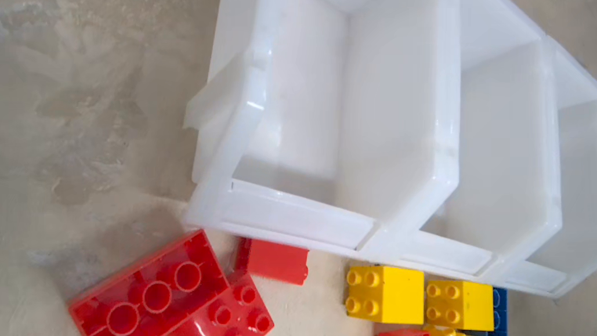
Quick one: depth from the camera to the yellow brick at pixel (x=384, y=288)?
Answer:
23.5 cm
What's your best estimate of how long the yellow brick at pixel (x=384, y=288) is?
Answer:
4.7 cm
